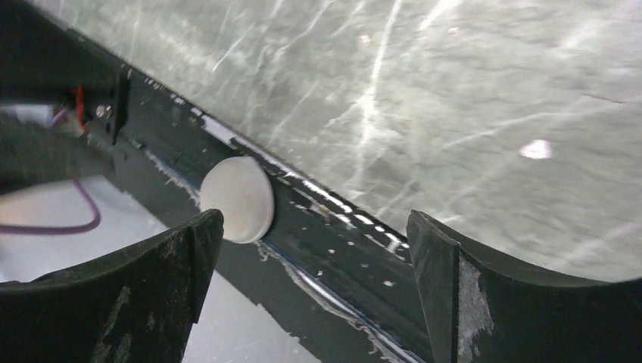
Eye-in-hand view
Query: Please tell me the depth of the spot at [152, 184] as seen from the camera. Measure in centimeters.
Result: about 29.9 centimeters
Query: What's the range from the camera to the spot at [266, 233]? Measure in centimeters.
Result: about 24.2 centimeters
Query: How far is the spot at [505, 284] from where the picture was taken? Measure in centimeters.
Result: about 6.9 centimeters
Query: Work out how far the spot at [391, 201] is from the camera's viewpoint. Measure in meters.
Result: about 0.189 meters
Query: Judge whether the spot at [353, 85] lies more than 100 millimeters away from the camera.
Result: yes
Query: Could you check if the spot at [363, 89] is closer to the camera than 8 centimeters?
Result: no
